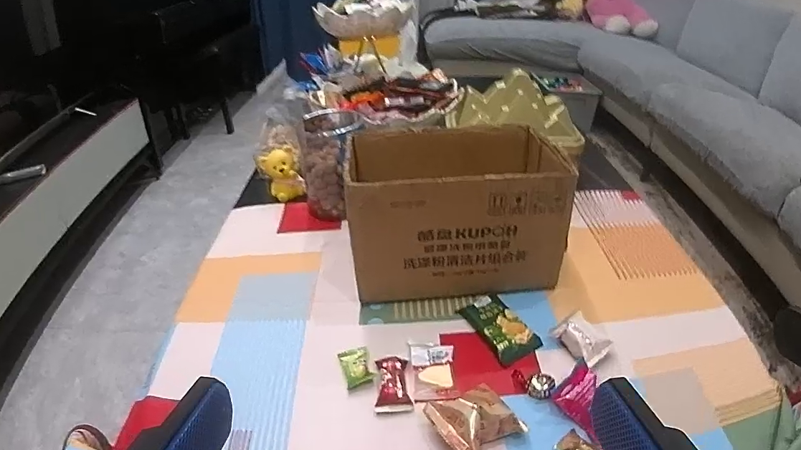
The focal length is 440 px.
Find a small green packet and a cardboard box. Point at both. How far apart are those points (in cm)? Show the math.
Small green packet: at (502, 329), depth ~ 45.0 cm
Cardboard box: at (450, 210), depth ~ 42.8 cm
Difference in the image plane ~ 13.4 cm
Depth difference = 45.0 - 42.8 = 2.2 cm
Straight-line distance = sqrt(difference in the image plane**2 + depth difference**2) = sqrt(13.4**2 + 2.2**2) = 13.6 cm
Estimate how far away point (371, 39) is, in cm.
73.9
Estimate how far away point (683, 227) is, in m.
1.283
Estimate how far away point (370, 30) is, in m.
0.721
